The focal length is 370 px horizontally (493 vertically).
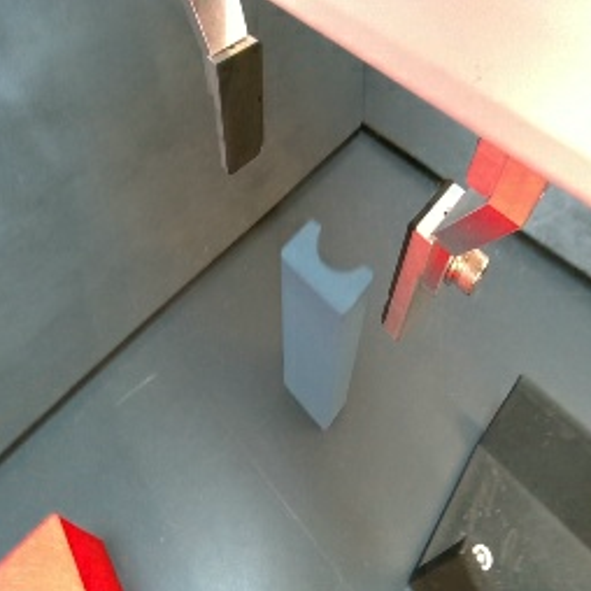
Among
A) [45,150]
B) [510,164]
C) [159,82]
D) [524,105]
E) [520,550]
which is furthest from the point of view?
[159,82]

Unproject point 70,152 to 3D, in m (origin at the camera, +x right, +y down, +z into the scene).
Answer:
(-0.146, -0.070, 0.232)

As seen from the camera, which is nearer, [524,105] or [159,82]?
[524,105]

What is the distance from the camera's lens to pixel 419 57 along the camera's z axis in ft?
0.235

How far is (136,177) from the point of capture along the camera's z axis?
0.255 m

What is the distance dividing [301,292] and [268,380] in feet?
0.307

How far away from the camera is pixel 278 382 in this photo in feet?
0.819

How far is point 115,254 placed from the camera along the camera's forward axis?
0.249 metres

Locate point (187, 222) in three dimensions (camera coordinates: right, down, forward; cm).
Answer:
(-8.2, -4.2, 27.6)

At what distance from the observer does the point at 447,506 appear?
210mm

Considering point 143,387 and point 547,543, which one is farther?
point 143,387

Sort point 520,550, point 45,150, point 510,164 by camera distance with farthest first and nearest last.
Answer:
point 45,150 > point 520,550 > point 510,164

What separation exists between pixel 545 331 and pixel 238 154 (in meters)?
0.251

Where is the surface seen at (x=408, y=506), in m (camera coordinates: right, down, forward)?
(0.066, 0.093, 0.214)

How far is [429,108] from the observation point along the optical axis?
33.7 centimetres

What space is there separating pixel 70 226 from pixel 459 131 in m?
0.315

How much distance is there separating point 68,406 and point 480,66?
26.9 cm

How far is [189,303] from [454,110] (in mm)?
238

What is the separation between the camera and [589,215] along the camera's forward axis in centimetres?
27.9

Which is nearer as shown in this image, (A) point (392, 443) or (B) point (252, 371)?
(A) point (392, 443)

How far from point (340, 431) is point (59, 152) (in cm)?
22.5

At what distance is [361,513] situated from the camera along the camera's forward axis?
21.2cm

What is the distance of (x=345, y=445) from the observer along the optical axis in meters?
0.230
